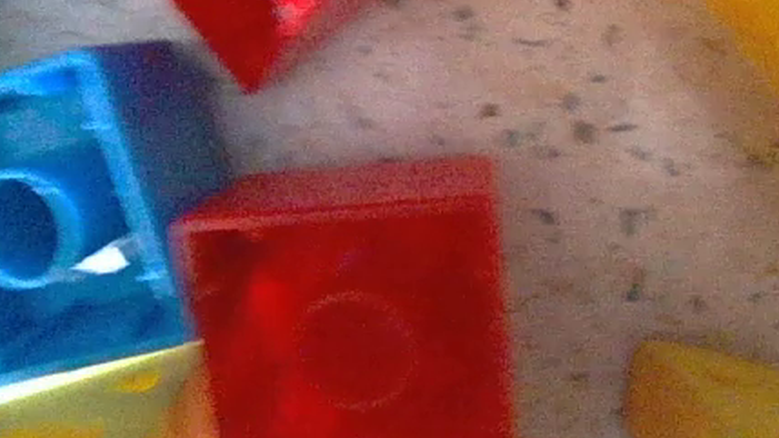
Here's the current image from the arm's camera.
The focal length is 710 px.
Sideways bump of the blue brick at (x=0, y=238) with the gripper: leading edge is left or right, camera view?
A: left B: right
A: left
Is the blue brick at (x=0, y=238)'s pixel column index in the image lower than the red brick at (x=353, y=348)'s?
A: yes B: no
A: yes
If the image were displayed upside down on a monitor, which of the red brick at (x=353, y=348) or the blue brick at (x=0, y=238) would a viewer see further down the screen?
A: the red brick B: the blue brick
B: the blue brick
